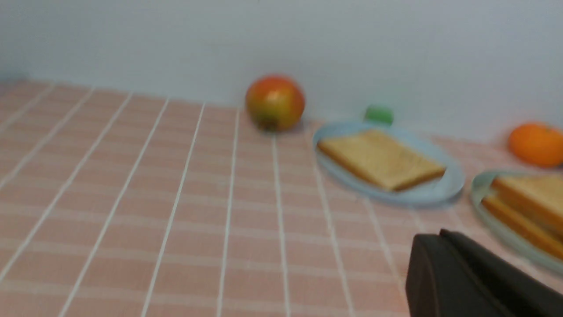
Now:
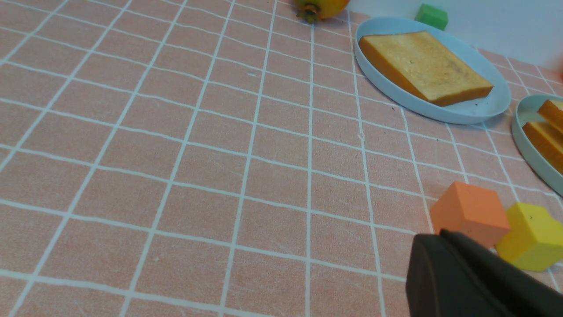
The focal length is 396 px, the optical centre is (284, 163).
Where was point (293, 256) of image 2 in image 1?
out of view
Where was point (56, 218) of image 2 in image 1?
out of view
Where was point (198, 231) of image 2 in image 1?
out of view
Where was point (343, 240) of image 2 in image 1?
out of view
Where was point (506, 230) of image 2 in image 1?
hidden
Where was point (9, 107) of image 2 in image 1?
out of view
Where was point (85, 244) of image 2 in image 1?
out of view
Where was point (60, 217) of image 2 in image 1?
out of view
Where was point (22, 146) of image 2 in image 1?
out of view
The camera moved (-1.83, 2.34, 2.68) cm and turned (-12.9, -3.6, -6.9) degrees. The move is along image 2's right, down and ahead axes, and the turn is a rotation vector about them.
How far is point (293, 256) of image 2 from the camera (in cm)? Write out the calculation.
Match in image 1: out of view, so can't triangulate
Depth by eye ~ 25.0 cm
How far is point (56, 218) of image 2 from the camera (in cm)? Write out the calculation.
Match in image 1: out of view, so can't triangulate
Depth by eye ~ 21.8 cm
